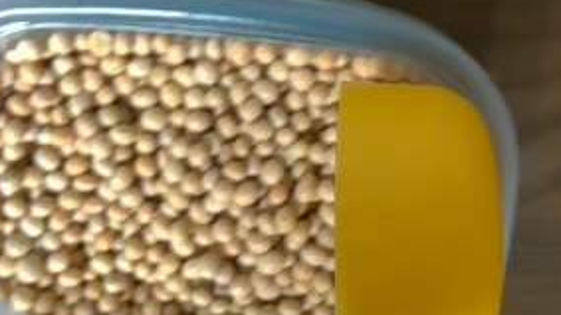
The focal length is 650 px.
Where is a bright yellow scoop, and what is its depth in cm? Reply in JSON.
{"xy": [417, 175], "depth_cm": 11.6}
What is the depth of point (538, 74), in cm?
23.5
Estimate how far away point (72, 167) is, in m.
0.184
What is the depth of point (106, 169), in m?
0.185
